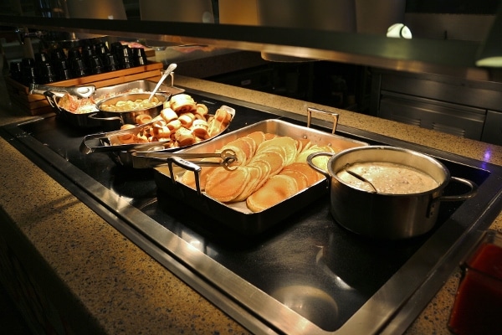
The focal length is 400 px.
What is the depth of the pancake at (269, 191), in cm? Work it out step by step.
Endpoints: (246, 206), (294, 179)
Physical size ≈ 12.4 cm
Size in pixels = √((294 − 246)² + (206 − 179)²) = 55 px
Depth = focal length × physical size ÷ size in pixels = 400 × 12.4 ÷ 55 = 90.2 cm
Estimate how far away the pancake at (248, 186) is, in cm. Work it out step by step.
Endpoints: (253, 166), (241, 201)
Physical size ≈ 8.4 cm
Size in pixels = √((253 − 241)² + (201 − 166)²) = 37 px
Depth = focal length × physical size ÷ size in pixels = 400 × 8.4 ÷ 37 = 90.8 cm
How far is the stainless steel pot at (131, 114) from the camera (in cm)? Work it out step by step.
Endpoints: (90, 116), (169, 96)
Physical size ≈ 28.5 cm
Size in pixels = √((169 − 90)² + (116 − 96)²) = 81 px
Depth = focal length × physical size ÷ size in pixels = 400 × 28.5 ÷ 81 = 140.7 cm
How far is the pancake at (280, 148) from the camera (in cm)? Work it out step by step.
Endpoints: (256, 152), (298, 152)
Physical size ≈ 11.8 cm
Size in pixels = 298 − 256 = 42 px
Depth = focal length × physical size ÷ size in pixels = 400 × 11.8 ÷ 42 = 112.4 cm
